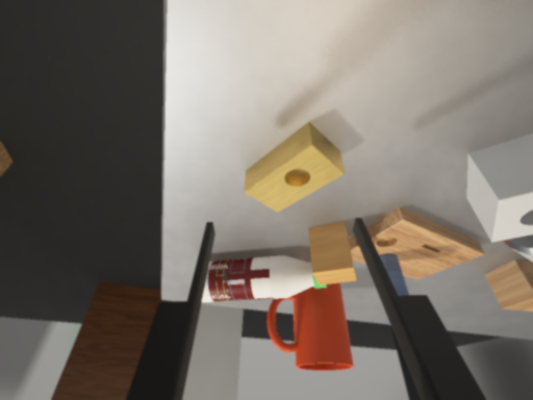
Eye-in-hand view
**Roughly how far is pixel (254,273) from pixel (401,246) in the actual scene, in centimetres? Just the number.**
15.5

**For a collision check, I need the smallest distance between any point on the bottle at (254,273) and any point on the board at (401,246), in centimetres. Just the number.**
2.0

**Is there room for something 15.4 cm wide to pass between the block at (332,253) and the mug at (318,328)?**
No.

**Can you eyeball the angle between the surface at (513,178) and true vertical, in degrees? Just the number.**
0

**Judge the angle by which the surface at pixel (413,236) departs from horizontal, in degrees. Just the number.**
0

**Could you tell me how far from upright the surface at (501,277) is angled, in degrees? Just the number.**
0

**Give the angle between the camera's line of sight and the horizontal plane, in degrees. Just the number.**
38

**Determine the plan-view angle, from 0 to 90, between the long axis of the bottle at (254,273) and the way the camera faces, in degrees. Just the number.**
77

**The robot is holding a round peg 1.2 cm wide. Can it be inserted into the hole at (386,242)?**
Yes.

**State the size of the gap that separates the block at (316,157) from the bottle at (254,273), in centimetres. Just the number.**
10.2

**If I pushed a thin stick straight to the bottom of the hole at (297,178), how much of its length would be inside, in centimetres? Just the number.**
1.0

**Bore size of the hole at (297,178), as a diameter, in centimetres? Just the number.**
1.8

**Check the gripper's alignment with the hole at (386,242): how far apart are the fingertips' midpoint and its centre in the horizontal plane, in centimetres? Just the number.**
14.8

